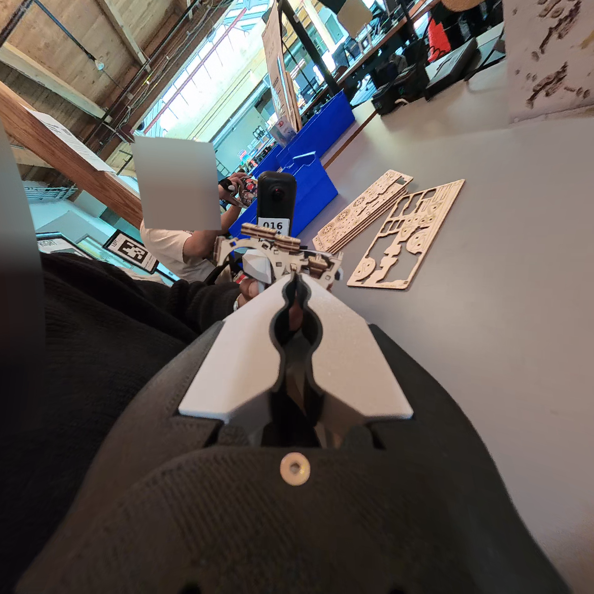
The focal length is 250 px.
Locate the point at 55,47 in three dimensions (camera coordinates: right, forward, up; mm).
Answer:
(-3133, 3230, 3230)

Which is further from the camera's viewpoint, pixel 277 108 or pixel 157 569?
pixel 277 108

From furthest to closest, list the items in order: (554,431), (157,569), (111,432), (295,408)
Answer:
(295,408), (554,431), (111,432), (157,569)

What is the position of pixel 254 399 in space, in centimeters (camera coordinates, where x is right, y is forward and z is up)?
(-1.1, 6.7, -2.8)

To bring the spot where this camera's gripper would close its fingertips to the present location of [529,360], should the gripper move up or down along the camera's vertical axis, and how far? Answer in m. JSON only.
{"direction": "down", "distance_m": 0.054}

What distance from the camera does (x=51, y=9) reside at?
2.869 m

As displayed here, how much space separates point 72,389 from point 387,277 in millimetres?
328

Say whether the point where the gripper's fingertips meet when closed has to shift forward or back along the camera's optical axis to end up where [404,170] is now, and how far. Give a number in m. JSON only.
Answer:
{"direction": "forward", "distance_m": 0.270}

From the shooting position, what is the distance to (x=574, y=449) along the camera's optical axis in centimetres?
12.2

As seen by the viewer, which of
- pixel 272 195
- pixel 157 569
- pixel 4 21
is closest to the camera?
pixel 157 569

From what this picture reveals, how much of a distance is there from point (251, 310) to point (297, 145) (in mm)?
969

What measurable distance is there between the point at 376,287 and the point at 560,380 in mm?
171

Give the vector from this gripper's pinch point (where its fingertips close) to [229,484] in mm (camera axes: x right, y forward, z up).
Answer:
(-13, -105, -50)

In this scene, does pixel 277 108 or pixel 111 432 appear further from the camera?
pixel 277 108

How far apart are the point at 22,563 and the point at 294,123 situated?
1.370 metres

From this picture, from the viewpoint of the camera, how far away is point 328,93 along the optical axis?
349.6cm

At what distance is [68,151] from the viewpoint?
1.481 metres

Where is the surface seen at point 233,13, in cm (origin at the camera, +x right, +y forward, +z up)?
(-127.0, 497.9, 567.1)

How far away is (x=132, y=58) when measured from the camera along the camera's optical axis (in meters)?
4.486

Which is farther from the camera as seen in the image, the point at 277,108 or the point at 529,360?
the point at 277,108

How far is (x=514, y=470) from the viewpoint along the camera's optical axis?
0.431 feet

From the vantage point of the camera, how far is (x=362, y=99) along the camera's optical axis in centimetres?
385.8

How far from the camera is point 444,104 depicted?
1.556ft

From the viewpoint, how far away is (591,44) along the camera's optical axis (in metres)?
0.213

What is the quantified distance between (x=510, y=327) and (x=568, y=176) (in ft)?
0.499

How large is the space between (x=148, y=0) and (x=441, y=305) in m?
6.429

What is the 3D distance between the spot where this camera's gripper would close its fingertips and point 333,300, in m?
0.050
